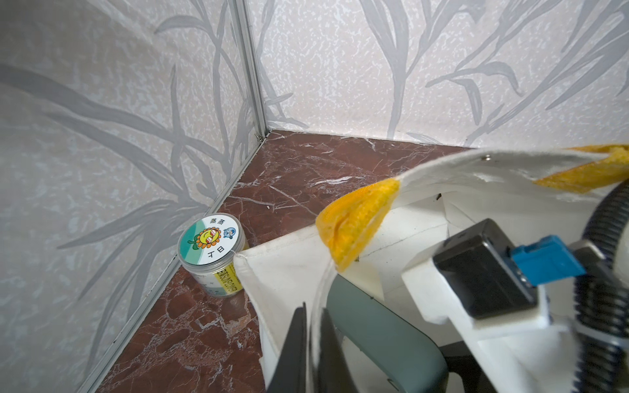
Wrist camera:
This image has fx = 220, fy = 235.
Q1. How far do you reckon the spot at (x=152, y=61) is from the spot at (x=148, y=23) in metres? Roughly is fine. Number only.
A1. 0.05

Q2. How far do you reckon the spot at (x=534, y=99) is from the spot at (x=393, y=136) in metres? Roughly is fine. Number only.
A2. 0.31

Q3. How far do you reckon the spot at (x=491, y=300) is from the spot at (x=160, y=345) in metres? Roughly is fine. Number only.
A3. 0.36

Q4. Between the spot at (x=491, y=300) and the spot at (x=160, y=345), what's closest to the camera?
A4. spot at (x=491, y=300)

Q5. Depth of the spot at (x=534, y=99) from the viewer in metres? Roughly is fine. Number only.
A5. 0.51

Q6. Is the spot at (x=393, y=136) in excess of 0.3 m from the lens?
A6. yep

